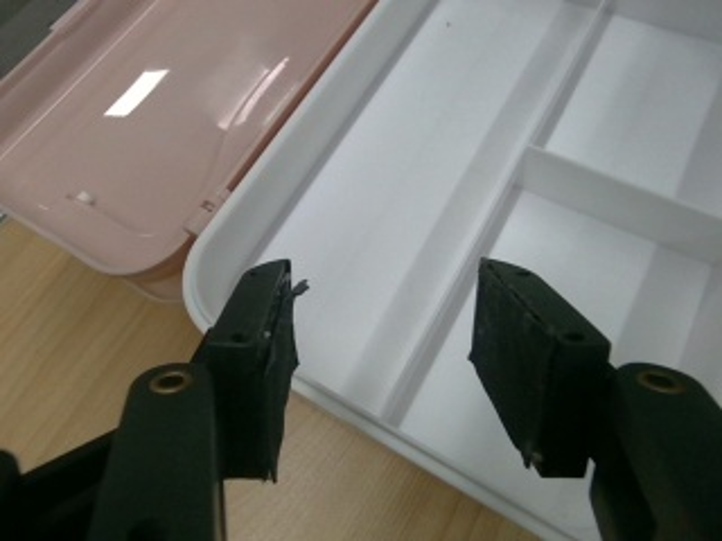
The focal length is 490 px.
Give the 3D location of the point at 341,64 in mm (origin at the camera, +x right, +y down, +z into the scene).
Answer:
(-8, -79, 187)

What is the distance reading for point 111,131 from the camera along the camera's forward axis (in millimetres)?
238

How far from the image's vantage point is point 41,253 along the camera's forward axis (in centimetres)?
31.0

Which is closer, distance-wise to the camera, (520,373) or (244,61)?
(520,373)

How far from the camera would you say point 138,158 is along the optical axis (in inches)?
8.97

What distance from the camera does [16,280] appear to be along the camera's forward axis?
0.30 m

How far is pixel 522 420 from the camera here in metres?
0.08

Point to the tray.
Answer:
(578, 204)

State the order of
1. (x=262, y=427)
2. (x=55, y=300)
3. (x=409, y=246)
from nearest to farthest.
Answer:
(x=262, y=427) < (x=409, y=246) < (x=55, y=300)

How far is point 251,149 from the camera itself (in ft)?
0.62

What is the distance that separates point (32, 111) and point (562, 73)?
258 mm

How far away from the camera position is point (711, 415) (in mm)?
62

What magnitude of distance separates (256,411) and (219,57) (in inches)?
9.06

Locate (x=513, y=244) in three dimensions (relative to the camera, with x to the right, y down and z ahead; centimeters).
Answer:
(5.8, -1.0, 19.1)

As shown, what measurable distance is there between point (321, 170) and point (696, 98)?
0.527 feet

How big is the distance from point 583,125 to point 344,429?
18.3 cm

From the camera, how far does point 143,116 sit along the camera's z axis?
0.788 feet

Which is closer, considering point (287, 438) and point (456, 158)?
point (456, 158)
